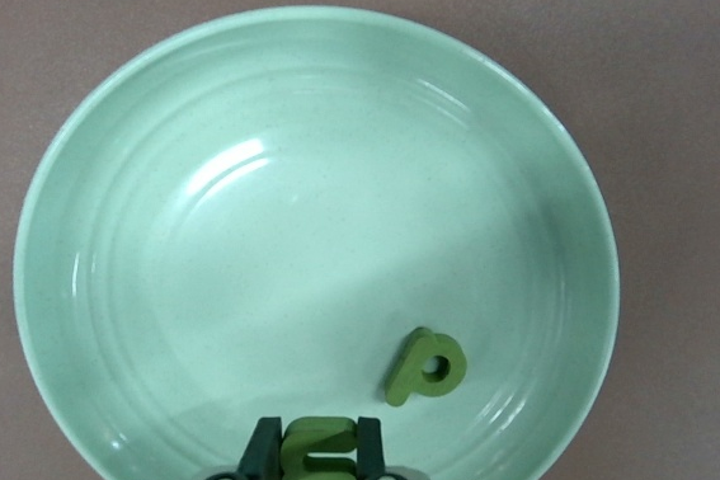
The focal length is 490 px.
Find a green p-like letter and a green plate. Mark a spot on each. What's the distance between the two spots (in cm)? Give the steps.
Green p-like letter: pixel (427, 366), depth ≈ 18.9 cm
Green plate: pixel (66, 222), depth ≈ 16.1 cm
Offset across the image ≈ 13.4 cm
Depth offset = 18.9 - 16.1 = 2.8 cm
Distance = √(offset across the image² + depth offset²) = √(13.4² + 2.8²) = 13.7 cm
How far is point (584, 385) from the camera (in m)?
0.170
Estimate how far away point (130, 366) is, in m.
0.189
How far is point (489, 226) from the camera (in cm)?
17.5
